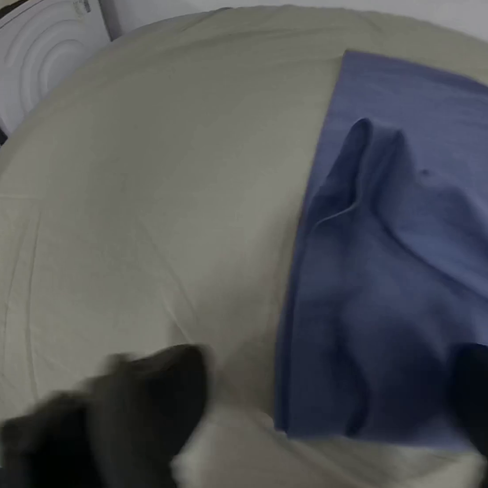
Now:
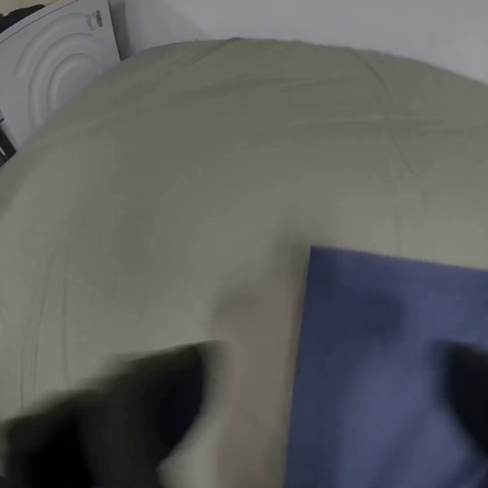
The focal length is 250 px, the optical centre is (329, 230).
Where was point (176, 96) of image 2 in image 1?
[168, 52]
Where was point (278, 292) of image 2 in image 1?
[268, 187]
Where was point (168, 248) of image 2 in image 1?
[150, 164]
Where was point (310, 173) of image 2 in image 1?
[305, 87]
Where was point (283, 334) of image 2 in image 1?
[273, 231]
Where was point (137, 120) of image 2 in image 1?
[129, 76]
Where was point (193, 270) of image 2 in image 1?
[174, 177]
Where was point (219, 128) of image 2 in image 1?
[210, 66]
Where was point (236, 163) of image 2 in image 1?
[227, 87]
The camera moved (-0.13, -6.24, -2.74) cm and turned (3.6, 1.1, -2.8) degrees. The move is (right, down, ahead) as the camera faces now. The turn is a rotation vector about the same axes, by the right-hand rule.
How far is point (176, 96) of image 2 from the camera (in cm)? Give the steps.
Match in image 1: (168, 52)
Lens distortion: too large to triangulate
Depth by eye ≈ 32.6 cm
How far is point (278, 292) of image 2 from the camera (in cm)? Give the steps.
Match in image 1: (268, 187)
Lens distortion: small
With the camera's turn undone = (268, 187) rotated by (-3.6, -1.1, 2.8) degrees = (265, 200)
Shift in y = 200 - 292 = -92 px
Pixels from centre = 200 - 230 = -30 px
Depth = (focal length × move down - pixels from centre × move ahead) / shift = (250 × (-6.24) - (-30) × (-2.74)) / (-92) = (-1560 - 82.2) / (-92) = -1642.2 / (-92) = 17.9 cm
